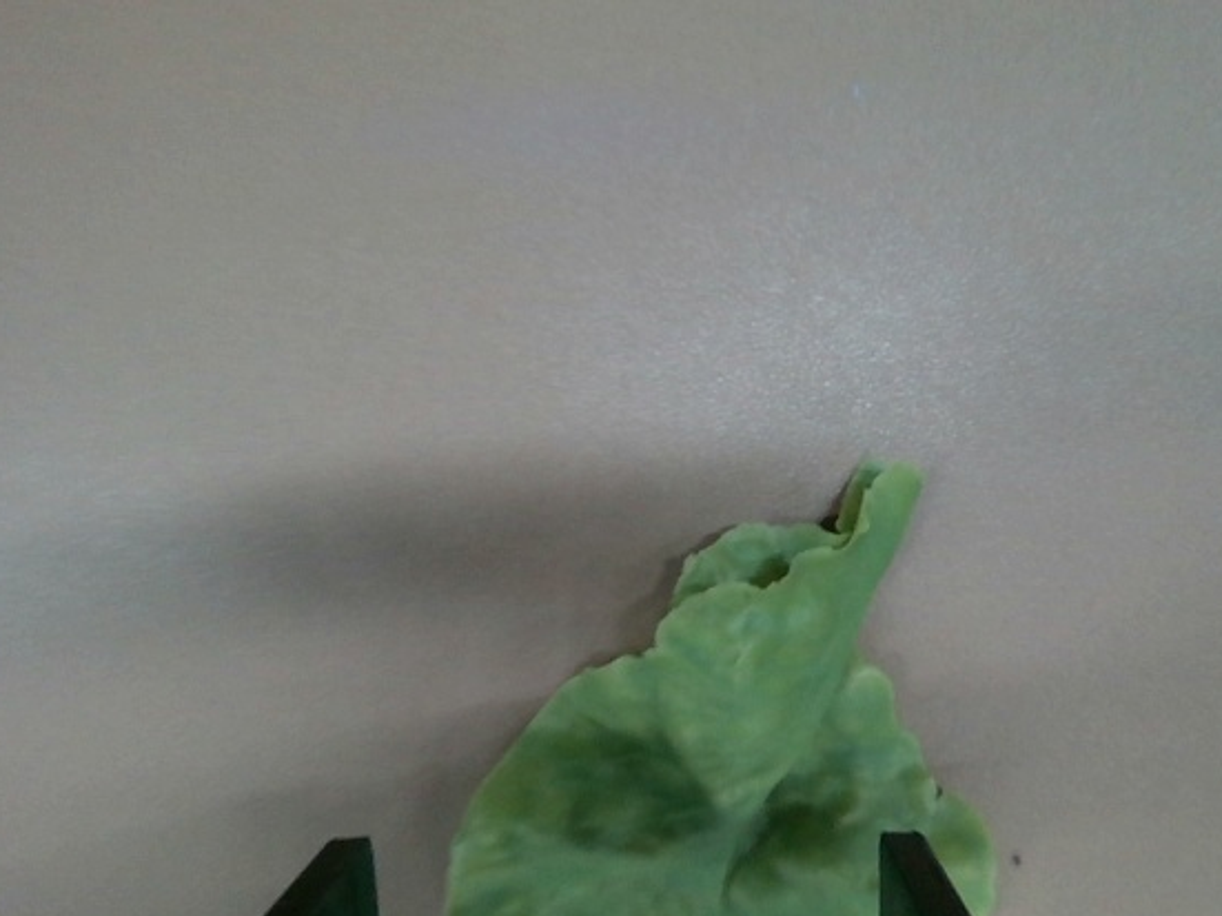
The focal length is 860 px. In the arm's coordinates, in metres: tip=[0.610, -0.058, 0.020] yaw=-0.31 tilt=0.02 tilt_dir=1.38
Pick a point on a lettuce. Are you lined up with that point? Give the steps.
Lettuce: pixel (726, 868)
Where the gripper would land: (636, 799)
Error right in the image ≈ 0.020 m
Error up in the image ≈ -0.016 m
Image right, in the arm's axes = (cos(yaw), sin(yaw)) = (cos(-0.31), sin(-0.31)) = (0.952, -0.305)
Image up, in the arm's axes = (-sin(yaw), cos(yaw)) = (0.305, 0.952)
Move = error right × image right + error up × image up = 0.020 × (0.952, -0.305) + (-0.016) × (0.305, 0.952) = (0.014, -0.021) m
Target = tip + move = (0.610, -0.058) + (0.014, -0.021) = (0.624, -0.079) m
Distance to move = √(0.014² + (-0.021)²) = 0.025 m
Lined up (within 0.02 m)? 0.025 ≥ 0.02, so no
